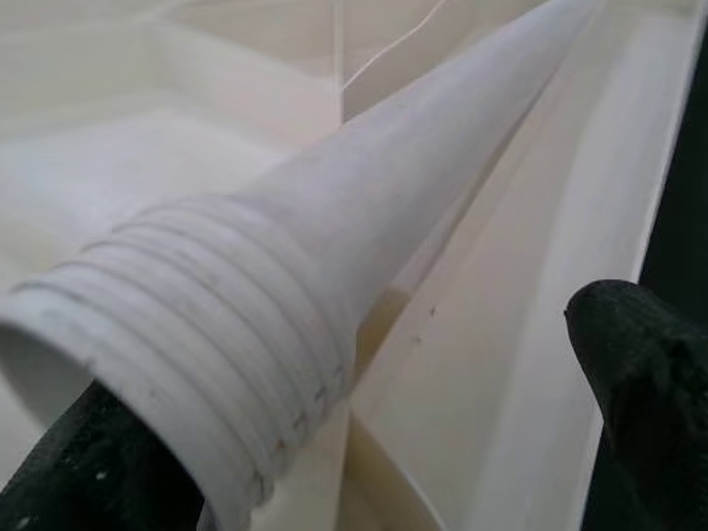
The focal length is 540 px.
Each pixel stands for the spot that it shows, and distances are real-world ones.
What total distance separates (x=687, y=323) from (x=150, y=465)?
0.074 m

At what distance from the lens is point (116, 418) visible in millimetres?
62

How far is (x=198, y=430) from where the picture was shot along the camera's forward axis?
6.4 centimetres

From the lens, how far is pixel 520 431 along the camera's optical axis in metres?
0.136

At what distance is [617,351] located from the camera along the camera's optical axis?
0.081 m

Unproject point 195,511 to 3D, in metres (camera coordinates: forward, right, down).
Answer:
(0.069, -0.020, 0.032)

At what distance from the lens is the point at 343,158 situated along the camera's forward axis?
105mm

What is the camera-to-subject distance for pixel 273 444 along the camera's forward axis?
0.072m

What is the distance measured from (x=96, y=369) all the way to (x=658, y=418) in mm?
72

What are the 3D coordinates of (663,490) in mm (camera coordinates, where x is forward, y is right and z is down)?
(71, 41, 30)

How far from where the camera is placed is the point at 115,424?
0.204ft

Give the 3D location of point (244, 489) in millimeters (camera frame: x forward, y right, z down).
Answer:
(70, -14, 29)

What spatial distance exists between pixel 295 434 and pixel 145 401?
0.021 metres

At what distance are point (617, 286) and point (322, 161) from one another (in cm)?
5.8

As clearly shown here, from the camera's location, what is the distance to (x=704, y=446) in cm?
6.4

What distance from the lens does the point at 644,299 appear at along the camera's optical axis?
3.32 inches
